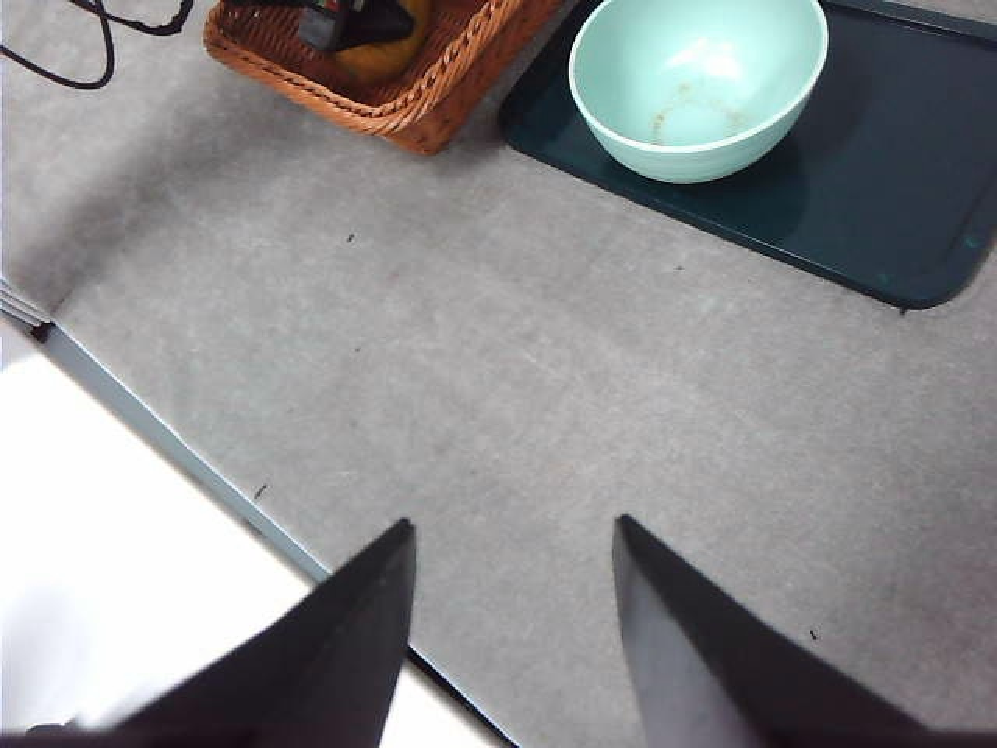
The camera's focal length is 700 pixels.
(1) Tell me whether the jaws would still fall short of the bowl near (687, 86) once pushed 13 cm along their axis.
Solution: yes
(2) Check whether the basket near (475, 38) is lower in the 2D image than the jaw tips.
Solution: No.
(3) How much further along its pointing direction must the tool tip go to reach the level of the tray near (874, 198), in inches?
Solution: 9.7 in along the approach axis.
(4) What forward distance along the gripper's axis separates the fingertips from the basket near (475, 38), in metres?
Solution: Something like 0.314 m.
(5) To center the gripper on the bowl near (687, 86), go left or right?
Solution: Right, no doubt.
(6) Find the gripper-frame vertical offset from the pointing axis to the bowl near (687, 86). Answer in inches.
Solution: It's 3.1 in up.
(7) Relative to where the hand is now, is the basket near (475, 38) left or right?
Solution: Easy: left.
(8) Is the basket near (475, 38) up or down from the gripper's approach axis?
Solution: It's up.
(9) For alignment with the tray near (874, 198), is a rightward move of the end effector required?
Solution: yes
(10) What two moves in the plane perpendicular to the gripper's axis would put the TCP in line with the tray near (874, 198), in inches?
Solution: Go 7.0 in right and 1.0 in up.
